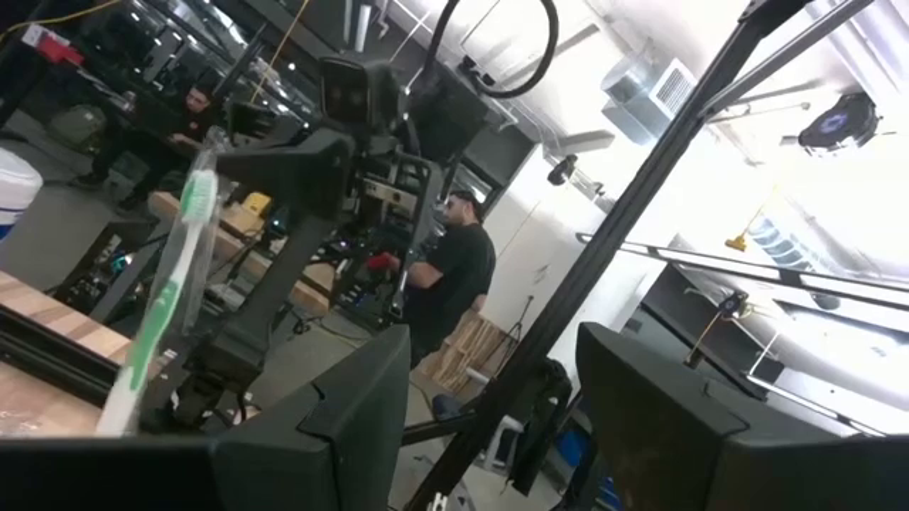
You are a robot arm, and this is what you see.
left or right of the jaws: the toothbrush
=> left
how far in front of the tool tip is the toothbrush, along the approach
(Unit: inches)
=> 6.0
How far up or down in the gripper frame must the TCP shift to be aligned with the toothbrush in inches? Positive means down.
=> -0.2
